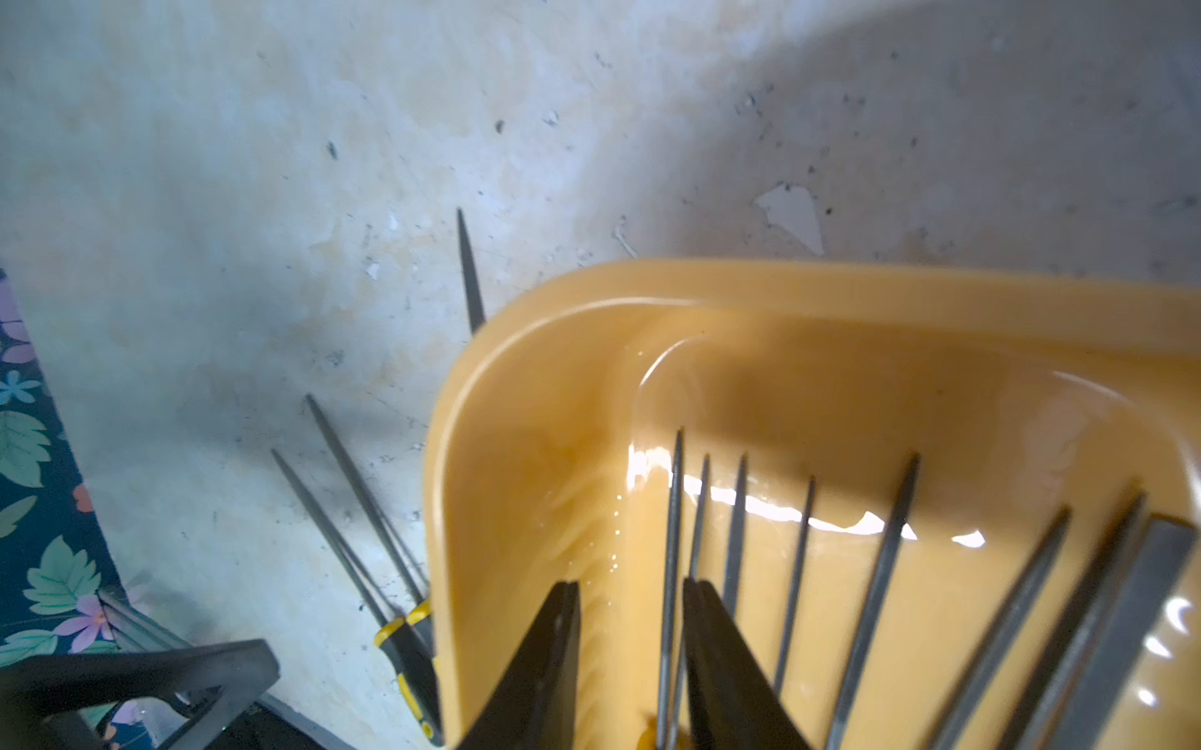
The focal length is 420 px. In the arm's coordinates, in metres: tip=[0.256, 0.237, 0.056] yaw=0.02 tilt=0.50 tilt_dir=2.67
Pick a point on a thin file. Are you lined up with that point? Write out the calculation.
Thin file: at (672, 520)
Going straight down, the gripper lands at: (678, 507)
Offset right in the image ≈ -0.002 m
Offset up in the image ≈ -0.004 m
Image right, in the arm's axes = (cos(yaw), sin(yaw)) = (cos(0.02), sin(0.02)) = (1.000, 0.020)
Image up, in the arm's axes = (-sin(yaw), cos(yaw)) = (-0.020, 1.000)
Move = offset right * image right + offset up * image up = -0.002 * (1.000, 0.020) + (-0.004) * (-0.020, 1.000) = (-0.002, -0.004) m
Goal = tip + move = (0.256, 0.237) + (-0.002, -0.004) = (0.254, 0.233) m
Distance to move = sqrt((-0.002)^2 + (-0.004)^2) = 0.004 m
Lined up (within 0.02 m)? 0.004 < 0.02, so yes
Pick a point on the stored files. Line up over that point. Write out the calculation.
Stored files: at (879, 585)
Going straight down, the gripper lands at: (678, 507)
Offset right in the image ≈ 0.056 m
Offset up in the image ≈ -0.009 m
Image right, in the arm's axes = (cos(yaw), sin(yaw)) = (cos(0.02), sin(0.02)) = (1.000, 0.020)
Image up, in the arm's axes = (-sin(yaw), cos(yaw)) = (-0.020, 1.000)
Move = offset right * image right + offset up * image up = 0.056 * (1.000, 0.020) + (-0.009) * (-0.020, 1.000) = (0.056, -0.008) m
Goal = tip + move = (0.256, 0.237) + (0.056, -0.008) = (0.312, 0.229) m
Distance to move = sqrt(0.056^2 + (-0.008)^2) = 0.057 m
Lined up before the move (within 0.02 m)? 0.057 >= 0.02, so no
